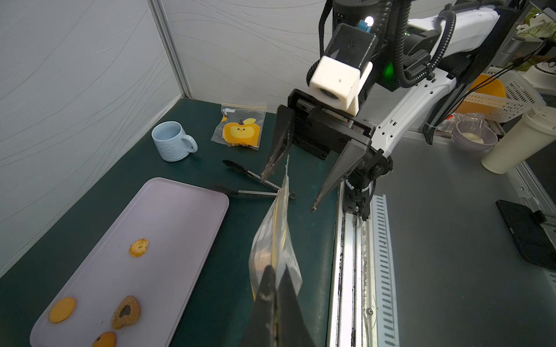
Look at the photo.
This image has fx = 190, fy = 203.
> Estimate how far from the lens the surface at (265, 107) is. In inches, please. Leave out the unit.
31.7
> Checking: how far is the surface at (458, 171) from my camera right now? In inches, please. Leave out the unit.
24.2
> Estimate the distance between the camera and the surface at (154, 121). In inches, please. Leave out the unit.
30.7
